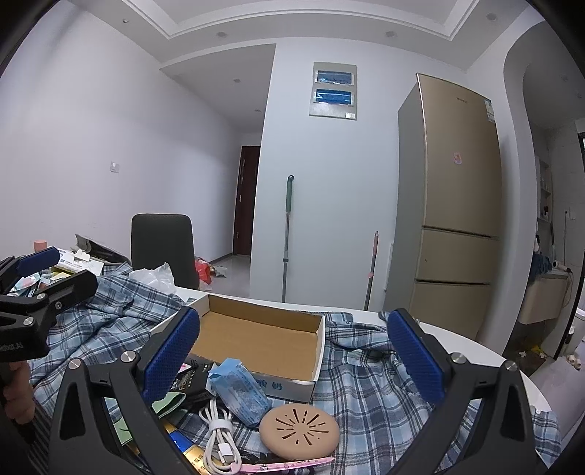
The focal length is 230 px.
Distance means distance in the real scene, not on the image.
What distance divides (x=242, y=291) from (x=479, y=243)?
7.886 ft

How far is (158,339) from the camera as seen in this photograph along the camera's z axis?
7.6 centimetres

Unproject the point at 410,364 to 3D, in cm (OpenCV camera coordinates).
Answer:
(5.2, 5.3, 7.8)

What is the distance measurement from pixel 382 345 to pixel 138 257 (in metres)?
1.164

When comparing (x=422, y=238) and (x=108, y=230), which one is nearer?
(x=422, y=238)

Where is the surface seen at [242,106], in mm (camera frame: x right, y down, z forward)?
(-728, -2039, 2827)

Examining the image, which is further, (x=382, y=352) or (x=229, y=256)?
(x=229, y=256)

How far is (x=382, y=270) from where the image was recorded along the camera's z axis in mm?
1422

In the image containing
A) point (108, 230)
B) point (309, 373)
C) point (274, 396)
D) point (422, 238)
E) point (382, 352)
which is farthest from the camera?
point (108, 230)

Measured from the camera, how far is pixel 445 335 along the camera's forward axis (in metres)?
0.389

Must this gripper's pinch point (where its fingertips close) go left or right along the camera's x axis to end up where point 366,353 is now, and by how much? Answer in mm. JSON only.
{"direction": "right", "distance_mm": 123}

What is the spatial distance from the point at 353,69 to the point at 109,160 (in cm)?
207.7

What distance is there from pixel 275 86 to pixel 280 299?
1571mm

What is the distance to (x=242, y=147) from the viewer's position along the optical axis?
13.522ft

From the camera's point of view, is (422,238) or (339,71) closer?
(422,238)

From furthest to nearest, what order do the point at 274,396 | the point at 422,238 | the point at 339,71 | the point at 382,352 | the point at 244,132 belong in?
the point at 244,132 → the point at 339,71 → the point at 422,238 → the point at 382,352 → the point at 274,396

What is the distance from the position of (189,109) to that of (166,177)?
0.968 m

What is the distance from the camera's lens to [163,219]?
1026 millimetres

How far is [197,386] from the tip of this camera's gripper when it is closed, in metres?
0.158

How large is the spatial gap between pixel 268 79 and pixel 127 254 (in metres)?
2.357

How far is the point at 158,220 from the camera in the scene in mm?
1013

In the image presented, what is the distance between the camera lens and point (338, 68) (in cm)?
127.4

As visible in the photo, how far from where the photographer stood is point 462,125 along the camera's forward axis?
0.769 metres

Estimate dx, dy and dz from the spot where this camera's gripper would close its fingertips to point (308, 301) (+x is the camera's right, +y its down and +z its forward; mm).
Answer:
(114, 358, 1385)

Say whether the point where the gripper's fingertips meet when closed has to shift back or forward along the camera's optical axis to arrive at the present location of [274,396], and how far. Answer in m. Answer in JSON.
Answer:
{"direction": "forward", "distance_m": 0.103}

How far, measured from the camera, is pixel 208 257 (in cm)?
343.9

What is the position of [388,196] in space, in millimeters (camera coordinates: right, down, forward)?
(636, -316, 1360)
